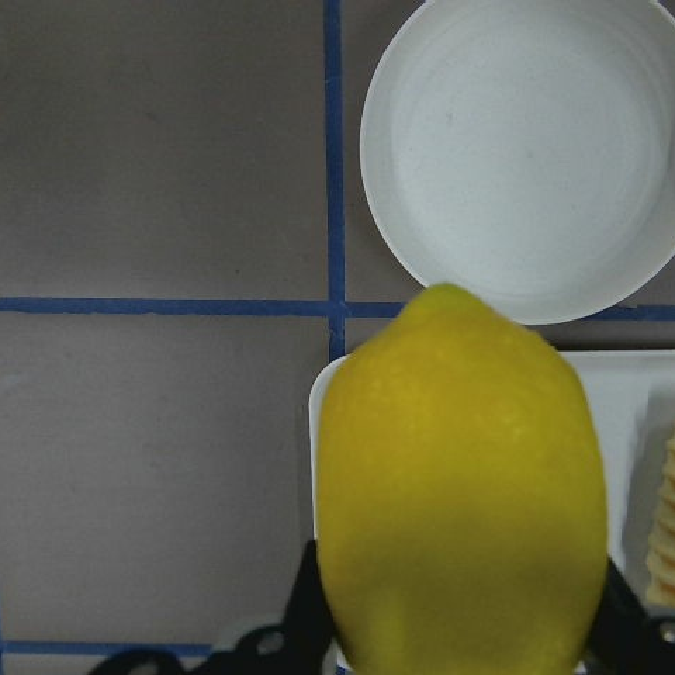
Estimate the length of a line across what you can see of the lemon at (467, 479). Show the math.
Real span ~ 5.7 cm
Endpoints: (317, 479), (602, 479)
Span in the image = 602 - 317 = 285 px
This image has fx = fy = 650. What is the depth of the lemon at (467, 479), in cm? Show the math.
Distance = focal length * real span / span in the image = 650 * 5.7 / 285 = 13.0 cm
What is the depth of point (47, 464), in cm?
42.8
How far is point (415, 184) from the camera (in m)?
0.390
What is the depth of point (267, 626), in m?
0.114
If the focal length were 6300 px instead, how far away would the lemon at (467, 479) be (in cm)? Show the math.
Distance = focal length * real span / span in the image = 6300 * 5.7 / 285 = 126.0 cm
